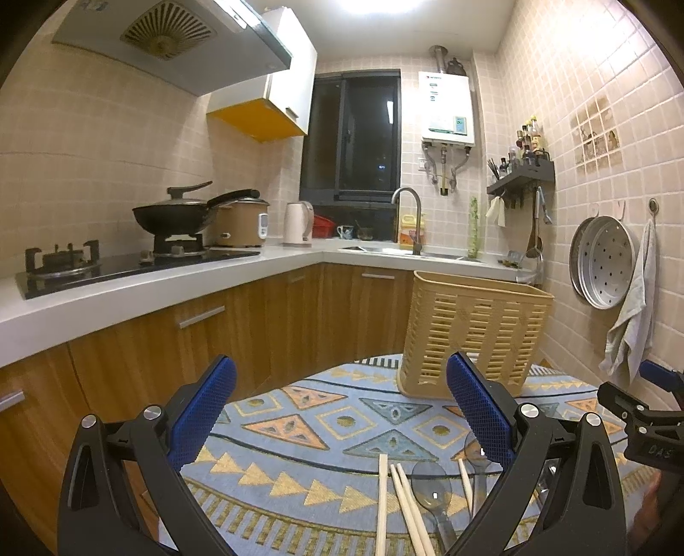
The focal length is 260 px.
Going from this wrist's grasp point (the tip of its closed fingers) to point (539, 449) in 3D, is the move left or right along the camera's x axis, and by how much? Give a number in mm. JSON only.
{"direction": "right", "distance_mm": 52}

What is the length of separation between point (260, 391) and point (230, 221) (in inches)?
29.95

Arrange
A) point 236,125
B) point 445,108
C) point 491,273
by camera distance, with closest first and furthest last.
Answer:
point 491,273 → point 236,125 → point 445,108

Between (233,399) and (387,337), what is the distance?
0.76 m

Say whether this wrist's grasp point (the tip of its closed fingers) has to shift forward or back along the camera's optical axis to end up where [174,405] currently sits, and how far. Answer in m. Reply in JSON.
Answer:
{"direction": "back", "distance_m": 0.063}

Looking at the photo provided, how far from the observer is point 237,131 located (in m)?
1.24

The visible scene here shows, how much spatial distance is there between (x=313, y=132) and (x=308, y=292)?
1.33 metres

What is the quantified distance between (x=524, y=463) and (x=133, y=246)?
110.8 cm

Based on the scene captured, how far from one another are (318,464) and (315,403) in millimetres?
89

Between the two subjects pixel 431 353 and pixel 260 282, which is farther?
pixel 260 282

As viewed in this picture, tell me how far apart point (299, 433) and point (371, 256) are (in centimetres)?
95.3

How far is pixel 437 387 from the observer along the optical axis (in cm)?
28.8

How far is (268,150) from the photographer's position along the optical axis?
4.858ft

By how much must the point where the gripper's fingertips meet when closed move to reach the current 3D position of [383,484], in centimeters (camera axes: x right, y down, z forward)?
(3.4, 12.8, 3.5)

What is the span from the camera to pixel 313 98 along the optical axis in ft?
5.51

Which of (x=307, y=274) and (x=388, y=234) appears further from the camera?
(x=388, y=234)

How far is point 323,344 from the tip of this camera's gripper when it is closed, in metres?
1.17

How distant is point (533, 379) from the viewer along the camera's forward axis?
0.32m

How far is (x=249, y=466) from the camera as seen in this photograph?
17.2 cm

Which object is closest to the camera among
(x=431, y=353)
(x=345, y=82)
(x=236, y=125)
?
(x=431, y=353)

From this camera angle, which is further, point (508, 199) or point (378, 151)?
point (378, 151)

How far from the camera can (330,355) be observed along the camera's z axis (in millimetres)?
1264

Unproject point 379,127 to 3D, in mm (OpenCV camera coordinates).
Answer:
(264, -1089, 1605)

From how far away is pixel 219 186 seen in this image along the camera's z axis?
121.0 centimetres

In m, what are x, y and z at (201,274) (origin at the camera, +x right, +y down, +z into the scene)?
(-0.277, -0.017, 0.469)

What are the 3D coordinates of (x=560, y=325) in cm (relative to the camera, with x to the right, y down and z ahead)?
(84.0, 16.2, 74.3)

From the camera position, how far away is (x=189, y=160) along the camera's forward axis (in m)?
0.97
